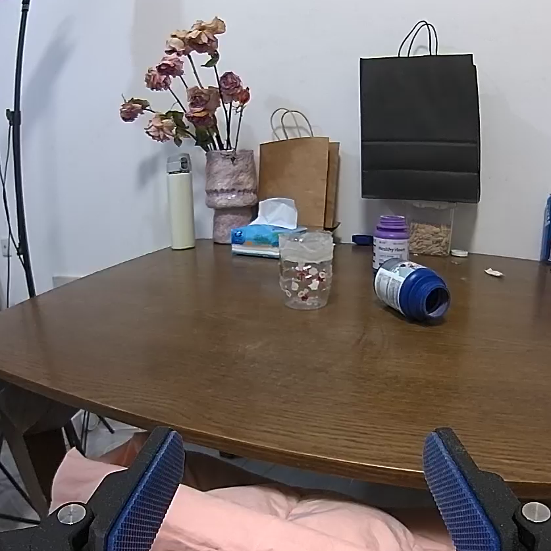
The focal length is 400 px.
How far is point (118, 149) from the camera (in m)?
1.121
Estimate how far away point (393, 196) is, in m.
0.806
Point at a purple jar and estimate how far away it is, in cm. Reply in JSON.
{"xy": [391, 236], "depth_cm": 64.6}
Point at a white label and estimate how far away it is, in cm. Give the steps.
Pixel: (393, 286)
Endpoints: (383, 301), (403, 261)
Size in the image = √((403 − 383)² + (301 − 261)²) = 45 px
Physical size ≈ 5.5 cm
Depth = focal length × physical size / size in the image = 400 × 5.5 / 45 = 48.9 cm
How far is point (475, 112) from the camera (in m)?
0.675
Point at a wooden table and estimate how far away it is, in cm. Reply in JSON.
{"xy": [376, 390], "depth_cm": 32.5}
